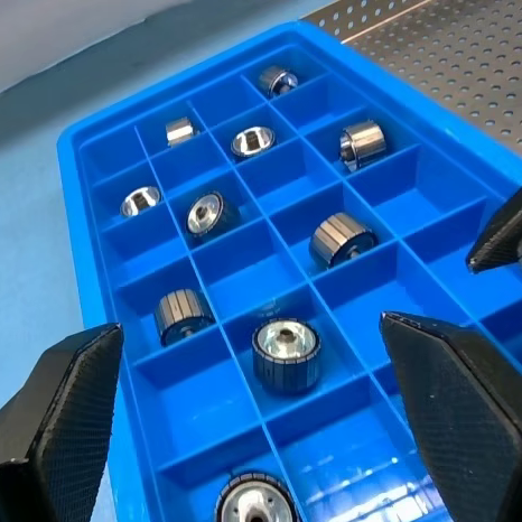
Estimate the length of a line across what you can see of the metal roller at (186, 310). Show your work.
Real span ≈ 3.0 cm
Endpoints: (157, 324), (205, 302)
Span in pixels = √((205 - 157)² + (324 - 302)²) = 53 px
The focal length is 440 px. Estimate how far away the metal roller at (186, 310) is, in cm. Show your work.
Depth = focal length × real span / span in pixels = 440 × 3.0 / 53 = 24.9 cm
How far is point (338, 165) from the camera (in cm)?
31.4
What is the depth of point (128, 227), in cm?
31.1
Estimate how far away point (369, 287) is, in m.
0.24
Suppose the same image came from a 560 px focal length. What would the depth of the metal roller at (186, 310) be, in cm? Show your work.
Depth = focal length × real span / span in pixels = 560 × 3.0 / 53 = 31.7 cm
